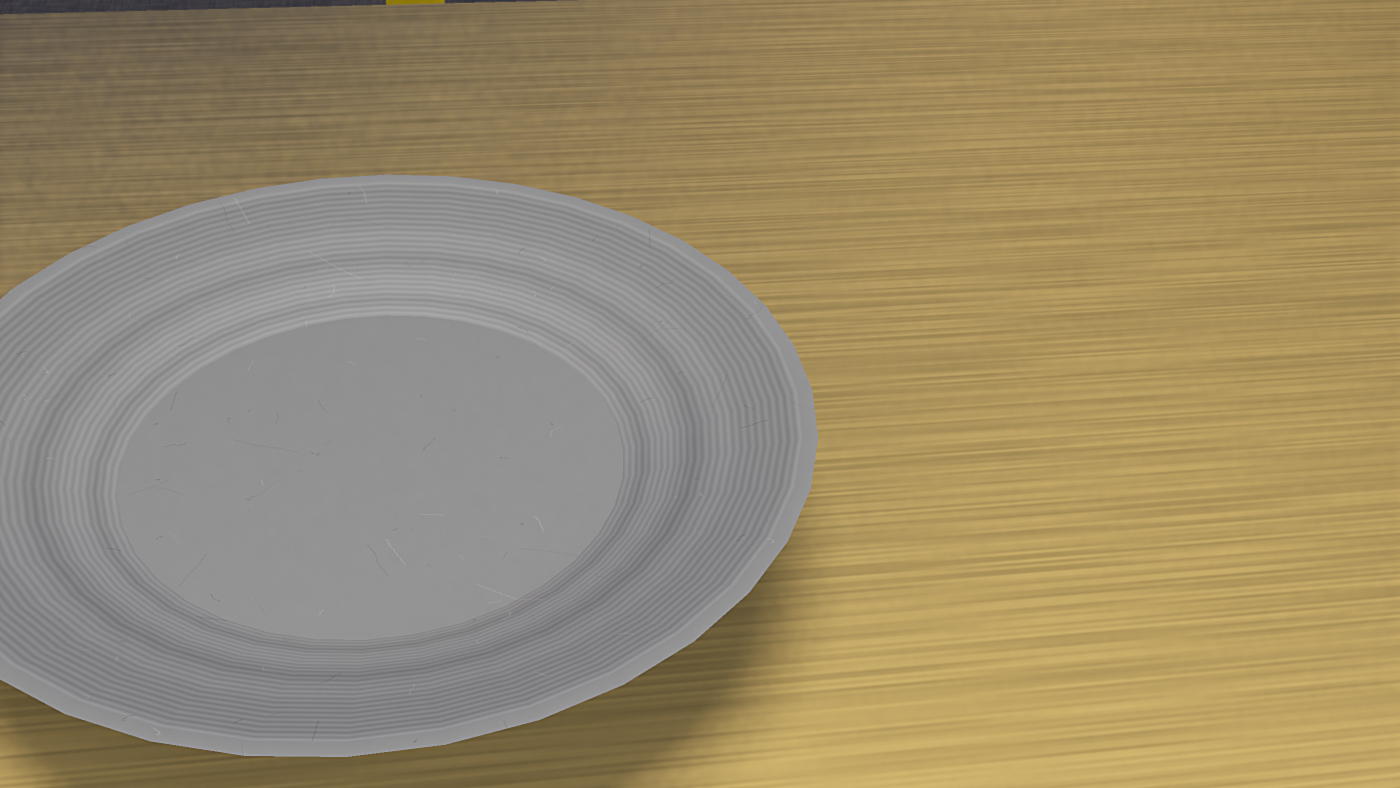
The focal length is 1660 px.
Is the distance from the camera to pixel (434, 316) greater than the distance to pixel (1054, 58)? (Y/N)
N

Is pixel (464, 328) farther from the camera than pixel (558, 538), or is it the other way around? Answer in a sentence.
Of pixel (464, 328) and pixel (558, 538), the more distant from the viewpoint is pixel (464, 328).

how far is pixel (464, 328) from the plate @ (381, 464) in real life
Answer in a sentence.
A string stretched from the plate @ (381, 464) to pixel (464, 328) would measure 5.0 cm.

